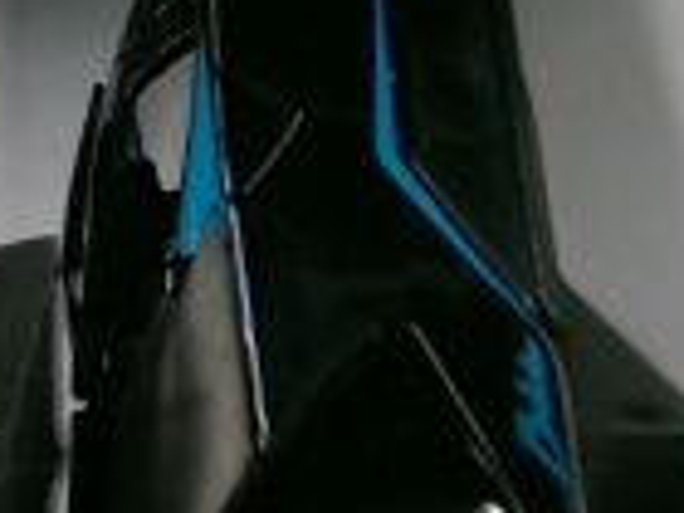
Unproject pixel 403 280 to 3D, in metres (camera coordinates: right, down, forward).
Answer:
(0.003, 0.001, 0.065)

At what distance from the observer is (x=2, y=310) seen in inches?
3.12

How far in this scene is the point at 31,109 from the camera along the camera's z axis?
145 millimetres

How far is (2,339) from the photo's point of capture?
2.95 inches

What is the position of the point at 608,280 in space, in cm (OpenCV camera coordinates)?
(3.2, 0.3, 14.2)

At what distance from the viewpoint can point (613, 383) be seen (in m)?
0.077

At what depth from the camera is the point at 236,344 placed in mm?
61

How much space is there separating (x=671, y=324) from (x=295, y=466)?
9.3 cm

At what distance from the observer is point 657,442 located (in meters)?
0.071

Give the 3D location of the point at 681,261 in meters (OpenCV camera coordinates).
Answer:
(0.042, 0.001, 0.145)

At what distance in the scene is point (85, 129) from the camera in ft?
0.461

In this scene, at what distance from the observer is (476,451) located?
0.201ft

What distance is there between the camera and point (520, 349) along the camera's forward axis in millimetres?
65
